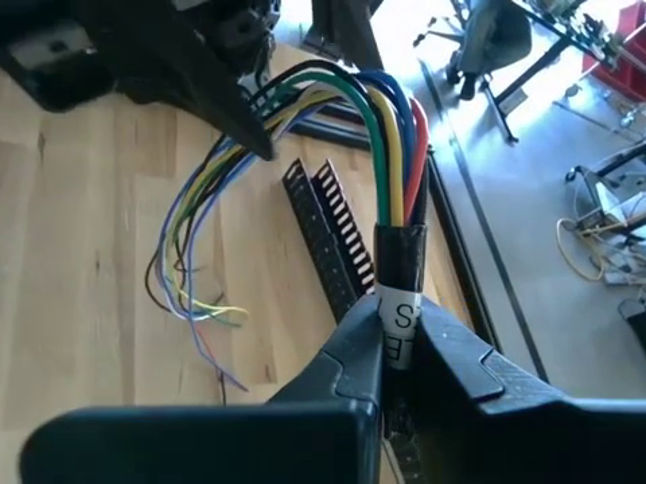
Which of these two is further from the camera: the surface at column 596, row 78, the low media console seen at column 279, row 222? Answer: low media console not found
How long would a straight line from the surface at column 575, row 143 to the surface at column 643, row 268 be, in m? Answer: around 1.26 meters
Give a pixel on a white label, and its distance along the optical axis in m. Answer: column 399, row 320, 0.09 meters
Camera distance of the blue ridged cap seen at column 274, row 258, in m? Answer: not in frame
